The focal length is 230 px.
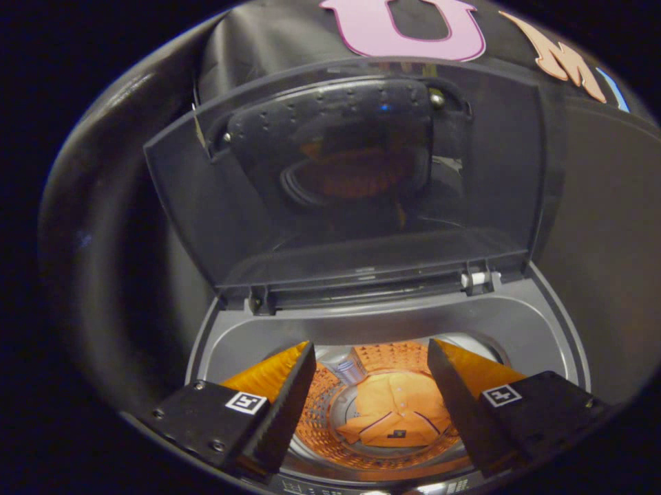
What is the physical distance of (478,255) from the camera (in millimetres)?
170

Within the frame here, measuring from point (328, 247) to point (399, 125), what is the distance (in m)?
0.120

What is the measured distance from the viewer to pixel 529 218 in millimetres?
139

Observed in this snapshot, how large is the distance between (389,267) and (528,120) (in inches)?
7.52

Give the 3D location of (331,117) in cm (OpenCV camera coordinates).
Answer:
(-0.4, -9.0, 11.6)

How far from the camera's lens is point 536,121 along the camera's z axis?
0.289ft

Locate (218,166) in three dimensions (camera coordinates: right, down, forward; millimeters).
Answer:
(-88, -70, 146)

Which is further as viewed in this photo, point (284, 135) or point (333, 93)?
point (284, 135)

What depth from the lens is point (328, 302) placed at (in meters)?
0.215

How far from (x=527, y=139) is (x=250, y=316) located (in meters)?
0.315

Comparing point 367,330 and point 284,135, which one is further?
point 367,330

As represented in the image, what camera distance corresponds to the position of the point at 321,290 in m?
0.215

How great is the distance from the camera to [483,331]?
0.603ft

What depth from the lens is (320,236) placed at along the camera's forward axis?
7.09 inches

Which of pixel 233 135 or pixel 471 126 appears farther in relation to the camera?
pixel 233 135

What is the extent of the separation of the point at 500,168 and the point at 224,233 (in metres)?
0.233

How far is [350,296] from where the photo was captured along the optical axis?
0.691ft
